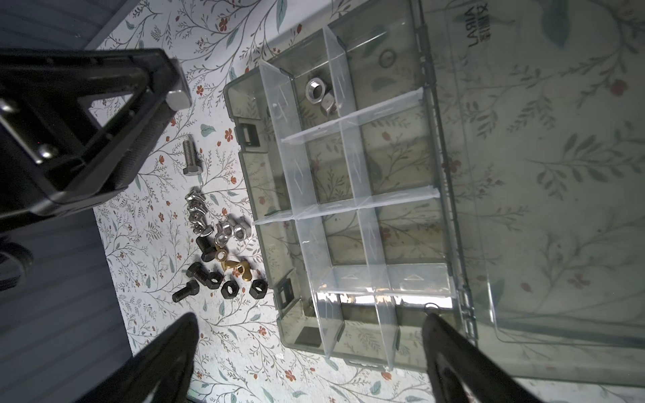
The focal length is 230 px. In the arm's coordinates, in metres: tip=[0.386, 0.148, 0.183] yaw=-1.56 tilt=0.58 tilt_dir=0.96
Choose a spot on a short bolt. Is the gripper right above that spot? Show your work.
Short bolt: at (328, 102)
Where the gripper would land: (383, 224)
Gap right in the picture ≈ -0.053 m
Gap up in the picture ≈ 0.119 m
Picture right, in the arm's axes = (cos(yaw), sin(yaw)) = (cos(-1.56), sin(-1.56)) = (0.011, -1.000)
Picture up, in the arm's axes = (-sin(yaw), cos(yaw)) = (1.000, 0.011)
Move = gap right × picture right + gap up × picture up = -0.053 × (0.011, -1.000) + 0.119 × (1.000, 0.011) = (0.118, 0.054) m
Target = tip + move = (0.386, 0.148) + (0.118, 0.054) = (0.504, 0.202) m
Distance to move = √(0.118² + 0.054²) = 0.130 m
Lined up (within 0.02 m)? 0.130 ≥ 0.02, so no
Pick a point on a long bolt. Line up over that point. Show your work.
Long bolt: at (190, 155)
Where the gripper would land: (383, 224)
Gap right in the picture ≈ -0.287 m
Gap up in the picture ≈ 0.074 m
Picture right, in the arm's axes = (cos(yaw), sin(yaw)) = (cos(-1.56), sin(-1.56)) = (0.011, -1.000)
Picture up, in the arm's axes = (-sin(yaw), cos(yaw)) = (1.000, 0.011)
Move = gap right × picture right + gap up × picture up = -0.287 × (0.011, -1.000) + 0.074 × (1.000, 0.011) = (0.071, 0.288) m
Target = tip + move = (0.386, 0.148) + (0.071, 0.288) = (0.457, 0.436) m
Distance to move = √(0.071² + 0.288²) = 0.297 m
Lined up before the move (within 0.02 m)? 0.297 ≥ 0.02, so no
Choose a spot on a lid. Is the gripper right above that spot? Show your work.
Lid: at (558, 175)
Where the gripper would land: (383, 224)
Gap right in the picture ≈ 0.131 m
Gap up in the picture ≈ 0.054 m
Picture right, in the arm's axes = (cos(yaw), sin(yaw)) = (cos(-1.56), sin(-1.56)) = (0.011, -1.000)
Picture up, in the arm's axes = (-sin(yaw), cos(yaw)) = (1.000, 0.011)
Move = gap right × picture right + gap up × picture up = 0.131 × (0.011, -1.000) + 0.054 × (1.000, 0.011) = (0.055, -0.130) m
Target = tip + move = (0.386, 0.148) + (0.055, -0.130) = (0.441, 0.018) m
Distance to move = √(0.055² + (-0.130)²) = 0.141 m
Lined up (within 0.02 m)? 0.141 ≥ 0.02, so no
